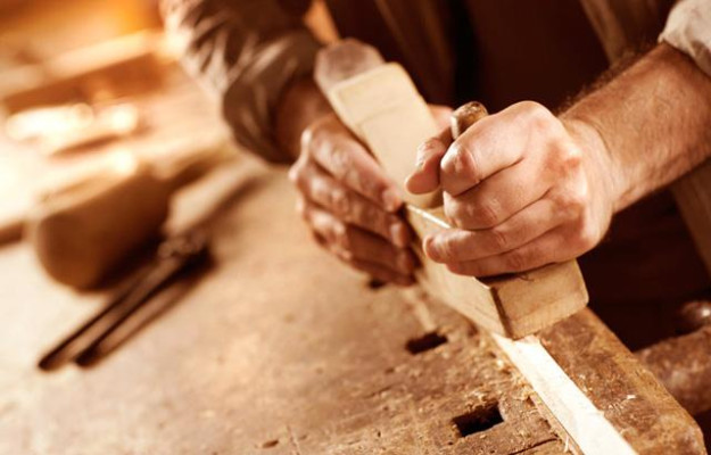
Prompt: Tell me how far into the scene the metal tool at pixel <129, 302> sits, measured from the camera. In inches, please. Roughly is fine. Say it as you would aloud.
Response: Thirty-six inches.

